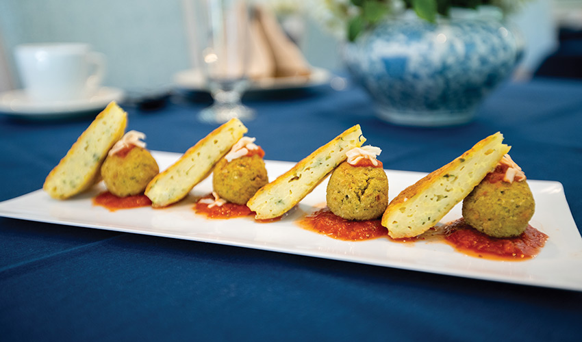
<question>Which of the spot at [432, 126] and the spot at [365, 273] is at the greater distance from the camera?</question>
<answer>the spot at [432, 126]</answer>
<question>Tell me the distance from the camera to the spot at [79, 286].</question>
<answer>37.0 cm</answer>
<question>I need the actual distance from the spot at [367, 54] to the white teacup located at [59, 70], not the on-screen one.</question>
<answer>34.6 cm</answer>
